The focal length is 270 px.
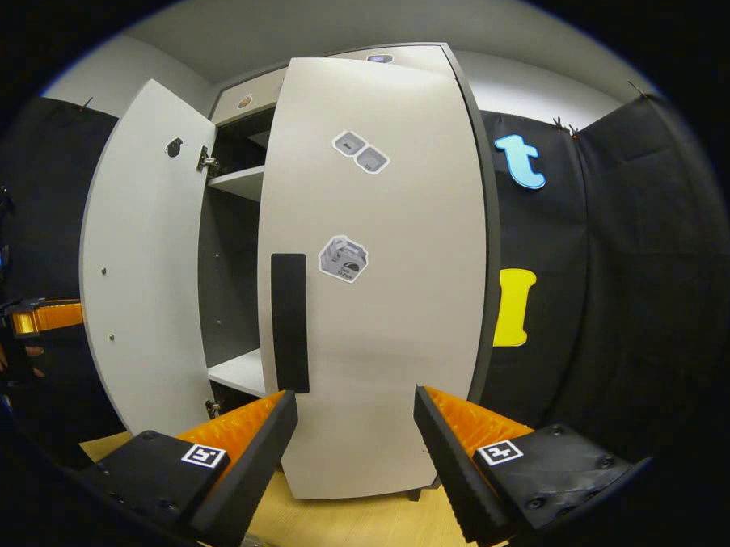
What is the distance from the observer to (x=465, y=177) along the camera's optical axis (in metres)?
0.27

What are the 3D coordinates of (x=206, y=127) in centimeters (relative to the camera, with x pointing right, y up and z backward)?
(-32.0, 34.6, -37.6)

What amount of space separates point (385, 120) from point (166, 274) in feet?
1.43

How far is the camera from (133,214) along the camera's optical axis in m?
0.27

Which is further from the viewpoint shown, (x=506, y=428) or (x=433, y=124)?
(x=433, y=124)

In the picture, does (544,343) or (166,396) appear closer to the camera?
(166,396)

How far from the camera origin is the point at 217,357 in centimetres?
47.4

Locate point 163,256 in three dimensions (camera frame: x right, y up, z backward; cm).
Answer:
(-34.0, 3.4, -34.1)

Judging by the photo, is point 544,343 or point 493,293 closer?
point 493,293

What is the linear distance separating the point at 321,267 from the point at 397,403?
0.21 metres

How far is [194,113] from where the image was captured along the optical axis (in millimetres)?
333

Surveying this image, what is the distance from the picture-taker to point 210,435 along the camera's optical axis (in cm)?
7.7

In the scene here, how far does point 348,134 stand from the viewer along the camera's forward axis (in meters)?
0.28

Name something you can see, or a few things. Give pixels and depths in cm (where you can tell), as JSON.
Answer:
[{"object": "light wooden tabletop", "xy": [358, 521]}, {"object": "shelves", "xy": [240, 181], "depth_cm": 43.7}]

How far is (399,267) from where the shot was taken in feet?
0.91

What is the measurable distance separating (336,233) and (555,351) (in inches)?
38.72

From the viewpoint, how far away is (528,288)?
0.78 m

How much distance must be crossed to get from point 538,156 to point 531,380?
0.99m
